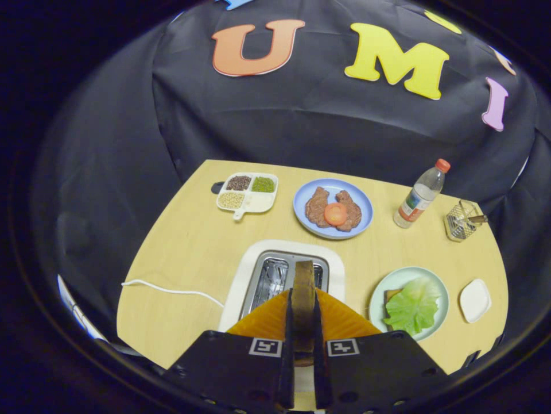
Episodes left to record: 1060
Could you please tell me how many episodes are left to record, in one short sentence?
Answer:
There are 1060 episodes left to record.
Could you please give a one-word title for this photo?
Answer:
Breakfast
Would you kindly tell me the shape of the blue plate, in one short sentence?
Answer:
The blue plate is round.
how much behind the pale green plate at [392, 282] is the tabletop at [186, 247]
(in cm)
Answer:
9.6
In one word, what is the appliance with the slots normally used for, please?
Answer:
Toasting
